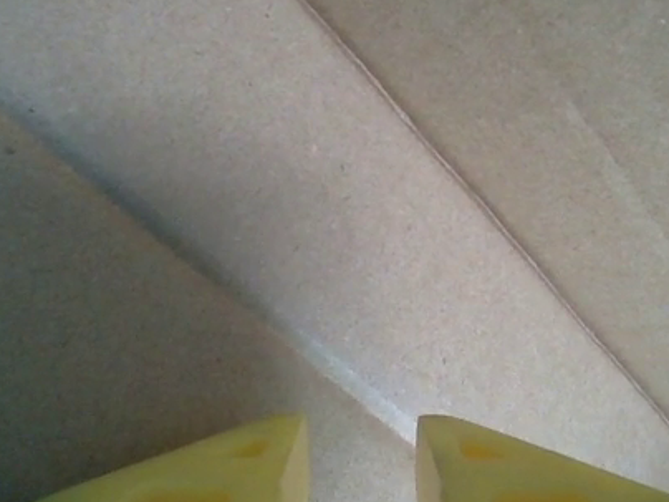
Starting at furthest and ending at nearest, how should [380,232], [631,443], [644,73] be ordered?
[631,443] → [380,232] → [644,73]

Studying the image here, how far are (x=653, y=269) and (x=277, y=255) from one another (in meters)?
0.08

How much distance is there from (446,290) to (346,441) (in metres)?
0.04

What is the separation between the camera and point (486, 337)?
0.14 meters

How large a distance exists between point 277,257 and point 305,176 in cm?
1.6

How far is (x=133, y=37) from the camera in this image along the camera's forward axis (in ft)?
0.33

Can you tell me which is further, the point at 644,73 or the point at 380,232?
the point at 380,232

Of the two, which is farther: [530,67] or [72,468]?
[530,67]

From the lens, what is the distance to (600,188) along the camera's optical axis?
125 millimetres

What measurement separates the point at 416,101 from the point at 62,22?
0.219ft

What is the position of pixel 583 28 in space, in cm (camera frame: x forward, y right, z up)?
(10.0, 4.0, 3.6)

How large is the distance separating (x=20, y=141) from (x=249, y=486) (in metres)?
0.06

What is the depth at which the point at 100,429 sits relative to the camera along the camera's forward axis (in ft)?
0.29

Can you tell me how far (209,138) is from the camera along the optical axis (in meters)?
0.11

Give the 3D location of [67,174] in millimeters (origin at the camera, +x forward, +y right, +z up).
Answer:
(92, -38, 11)

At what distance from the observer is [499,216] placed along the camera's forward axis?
14.6 cm

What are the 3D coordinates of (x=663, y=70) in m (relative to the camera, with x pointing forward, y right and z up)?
(0.100, 0.053, 0.029)

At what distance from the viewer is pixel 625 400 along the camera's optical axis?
17.2 cm

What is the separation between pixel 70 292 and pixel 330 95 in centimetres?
6.1

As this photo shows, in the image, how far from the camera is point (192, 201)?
0.339ft

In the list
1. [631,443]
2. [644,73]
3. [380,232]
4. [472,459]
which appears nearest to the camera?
[472,459]

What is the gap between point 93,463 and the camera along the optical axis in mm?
89

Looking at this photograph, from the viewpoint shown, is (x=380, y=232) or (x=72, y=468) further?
(x=380, y=232)
